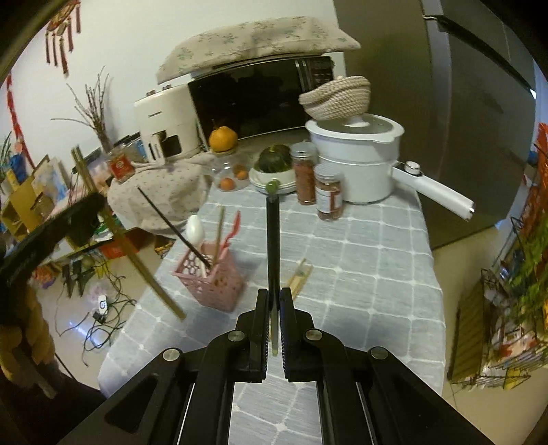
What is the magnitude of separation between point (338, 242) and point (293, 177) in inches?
8.13

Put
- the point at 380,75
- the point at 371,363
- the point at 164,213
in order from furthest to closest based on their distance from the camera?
the point at 164,213, the point at 380,75, the point at 371,363

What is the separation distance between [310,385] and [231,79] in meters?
0.732

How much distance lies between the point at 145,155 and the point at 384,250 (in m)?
0.922

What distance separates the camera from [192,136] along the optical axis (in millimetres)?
664

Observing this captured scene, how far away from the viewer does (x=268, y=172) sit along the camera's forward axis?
53.5 centimetres

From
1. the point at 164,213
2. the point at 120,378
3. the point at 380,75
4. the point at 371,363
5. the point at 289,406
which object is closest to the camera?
the point at 371,363

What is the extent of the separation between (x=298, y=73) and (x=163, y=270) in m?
0.657

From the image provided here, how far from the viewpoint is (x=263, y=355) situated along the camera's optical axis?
67 millimetres

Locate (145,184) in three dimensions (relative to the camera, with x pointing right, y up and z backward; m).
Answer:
(-0.495, 0.216, -0.674)

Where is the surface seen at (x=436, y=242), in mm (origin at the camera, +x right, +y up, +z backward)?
(640, -8, -660)

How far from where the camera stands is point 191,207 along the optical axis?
76.8 centimetres

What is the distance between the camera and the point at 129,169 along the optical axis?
2.267 ft

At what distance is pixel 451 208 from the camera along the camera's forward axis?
0.305 metres

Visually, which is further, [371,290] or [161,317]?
[161,317]

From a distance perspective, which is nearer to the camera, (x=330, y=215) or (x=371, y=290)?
(x=371, y=290)

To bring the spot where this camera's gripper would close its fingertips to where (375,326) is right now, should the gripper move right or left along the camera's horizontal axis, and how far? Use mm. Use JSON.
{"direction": "right", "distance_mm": 152}

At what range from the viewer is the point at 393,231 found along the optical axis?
0.401 m

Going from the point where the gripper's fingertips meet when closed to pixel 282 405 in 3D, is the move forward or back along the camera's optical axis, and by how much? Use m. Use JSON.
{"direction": "forward", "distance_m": 0.093}

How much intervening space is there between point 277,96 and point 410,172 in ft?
1.435

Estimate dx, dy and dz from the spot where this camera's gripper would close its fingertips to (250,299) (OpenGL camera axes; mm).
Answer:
(-45, -66, -230)

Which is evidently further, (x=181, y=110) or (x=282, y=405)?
(x=181, y=110)

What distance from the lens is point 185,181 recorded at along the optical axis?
0.675m

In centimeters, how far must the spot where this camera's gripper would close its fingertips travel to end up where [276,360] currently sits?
20.1

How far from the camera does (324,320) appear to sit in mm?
307

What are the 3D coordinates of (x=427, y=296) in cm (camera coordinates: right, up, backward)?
(26.1, -9.7, -28.5)

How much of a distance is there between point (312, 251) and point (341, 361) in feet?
1.154
